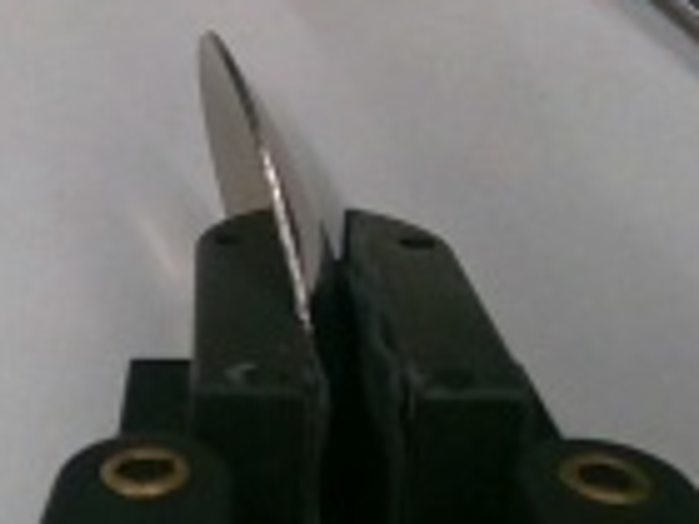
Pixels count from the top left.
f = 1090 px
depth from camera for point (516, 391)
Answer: 7.3 centimetres, roughly.
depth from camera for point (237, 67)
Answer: 12.0 centimetres, roughly.
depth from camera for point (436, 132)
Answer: 12.3 centimetres, roughly.
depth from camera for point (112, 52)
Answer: 12.3 centimetres, roughly.
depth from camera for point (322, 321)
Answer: 8.9 centimetres, roughly.
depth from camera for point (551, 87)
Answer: 12.7 centimetres, roughly.
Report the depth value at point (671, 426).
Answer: Close to 11.4 centimetres.
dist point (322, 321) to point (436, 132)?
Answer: Best guess: 4.1 centimetres.
